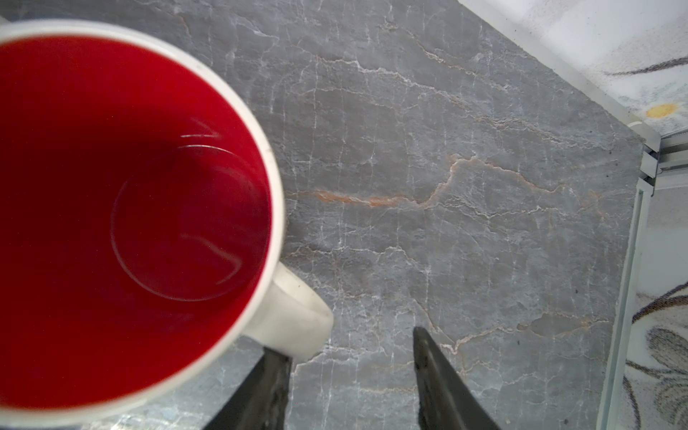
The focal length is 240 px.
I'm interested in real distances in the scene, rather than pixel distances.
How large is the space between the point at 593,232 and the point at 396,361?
0.654ft

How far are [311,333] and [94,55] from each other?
9.5 cm

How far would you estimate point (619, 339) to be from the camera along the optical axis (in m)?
0.21

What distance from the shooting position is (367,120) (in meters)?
0.16

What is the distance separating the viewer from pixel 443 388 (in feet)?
0.22

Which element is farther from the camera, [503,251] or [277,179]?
[503,251]

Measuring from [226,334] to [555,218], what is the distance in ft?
0.79

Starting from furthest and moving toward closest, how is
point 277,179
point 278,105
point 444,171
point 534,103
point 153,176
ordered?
point 534,103, point 444,171, point 278,105, point 153,176, point 277,179

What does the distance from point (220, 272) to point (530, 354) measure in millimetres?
221

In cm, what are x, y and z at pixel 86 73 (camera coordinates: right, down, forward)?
(-7.2, -3.4, 6.6)

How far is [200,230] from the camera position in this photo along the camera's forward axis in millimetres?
126

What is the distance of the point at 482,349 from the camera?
171mm

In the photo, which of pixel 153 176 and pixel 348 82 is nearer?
pixel 153 176

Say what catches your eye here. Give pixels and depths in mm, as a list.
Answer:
- red-lined mug [130, 186]: 117 mm

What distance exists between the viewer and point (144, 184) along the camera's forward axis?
0.12 meters

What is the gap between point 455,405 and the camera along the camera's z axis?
0.06m

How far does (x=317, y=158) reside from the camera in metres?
0.15

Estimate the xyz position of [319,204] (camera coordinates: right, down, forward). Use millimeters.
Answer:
(-20, -1, 149)
